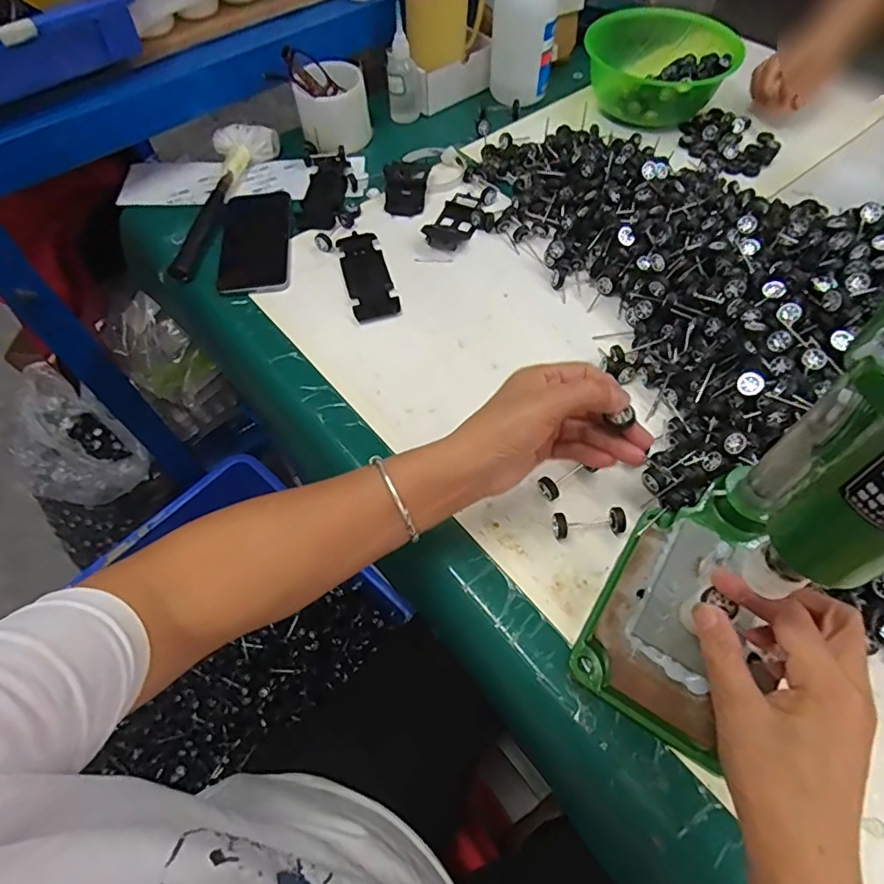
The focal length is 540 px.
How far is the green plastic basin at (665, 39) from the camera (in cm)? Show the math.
Edge pixels: (584, 47), (745, 47)
Real size parallel to the image plane: about 21.6 cm
Size in the image = 745 - 584 = 161 px
Distance from the camera = focal length * real size / size in the image = 540 * 21.6 / 161 = 72.4 cm
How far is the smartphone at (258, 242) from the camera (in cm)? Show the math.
Edge pixels: (257, 195), (251, 292)
Real size parallel to the image plane: about 11.1 cm
Size in the image = sqrt((257 - 251)^2 + (292 - 195)^2) = 97 px
Distance from the camera = focal length * real size / size in the image = 540 * 11.1 / 97 = 61.8 cm
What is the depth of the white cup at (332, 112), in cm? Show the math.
Edge pixels: (332, 60), (332, 153)
Real size parallel to the image plane: about 11.8 cm
Size in the image = 153 - 60 = 93 px
Distance from the camera = focal length * real size / size in the image = 540 * 11.8 / 93 = 68.5 cm
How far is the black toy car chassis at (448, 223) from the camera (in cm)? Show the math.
Edge pixels: (478, 198), (432, 248)
Real size parallel to the image plane: about 7.8 cm
Size in the image = sqrt((478 - 432)^2 + (248 - 198)^2) = 68 px
Distance from the camera = focal length * real size / size in the image = 540 * 7.8 / 68 = 61.9 cm
